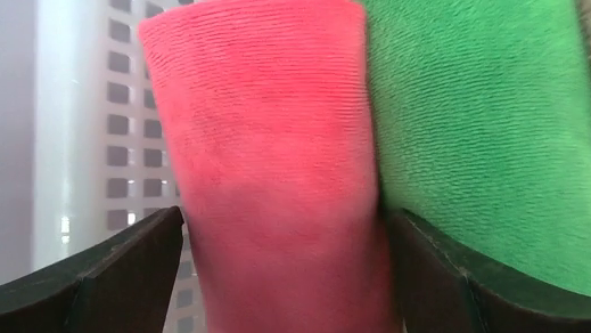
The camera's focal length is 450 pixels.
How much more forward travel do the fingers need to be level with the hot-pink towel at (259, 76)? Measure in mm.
11 mm
